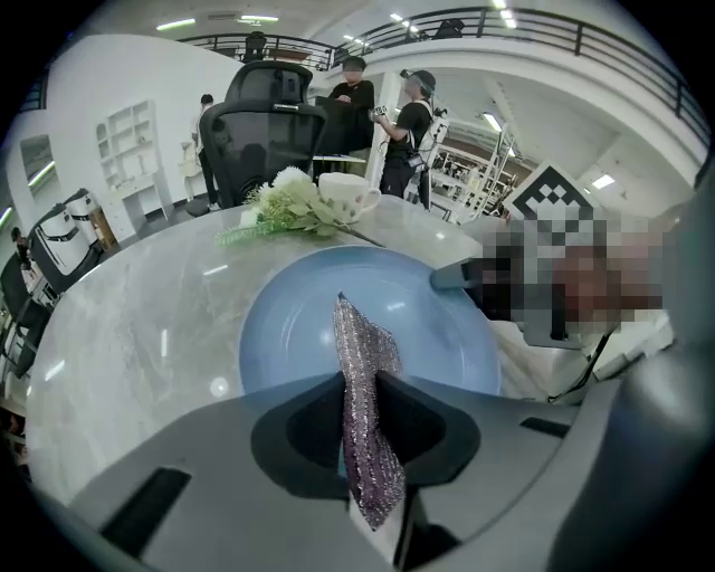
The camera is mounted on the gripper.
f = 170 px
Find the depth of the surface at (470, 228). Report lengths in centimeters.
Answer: 56.5 centimetres.
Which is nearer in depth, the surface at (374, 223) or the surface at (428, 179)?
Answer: The surface at (374, 223).
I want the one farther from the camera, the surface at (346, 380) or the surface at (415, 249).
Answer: The surface at (415, 249).
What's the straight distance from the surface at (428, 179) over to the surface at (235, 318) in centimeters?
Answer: 157.8 centimetres.
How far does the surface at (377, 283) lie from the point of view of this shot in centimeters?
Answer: 22.2 centimetres.
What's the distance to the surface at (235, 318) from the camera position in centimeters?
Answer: 16.0 centimetres.
